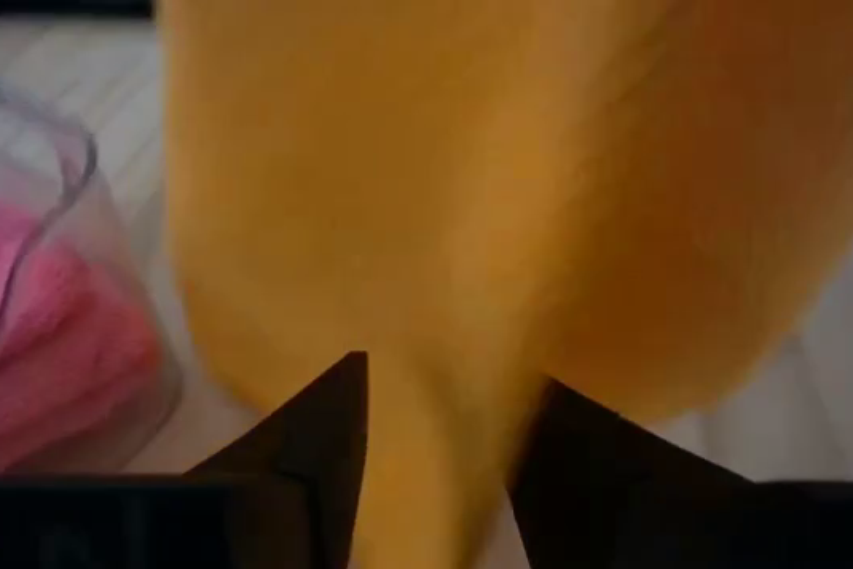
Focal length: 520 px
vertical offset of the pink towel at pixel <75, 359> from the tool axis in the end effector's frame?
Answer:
Down: 2.0cm.
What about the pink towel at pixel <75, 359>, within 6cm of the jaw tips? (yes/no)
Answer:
No.
